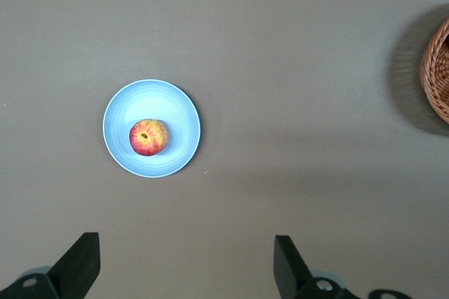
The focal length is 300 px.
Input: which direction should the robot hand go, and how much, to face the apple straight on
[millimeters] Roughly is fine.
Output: 100 to the left, then 37 up
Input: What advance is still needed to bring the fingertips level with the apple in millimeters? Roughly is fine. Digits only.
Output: 403
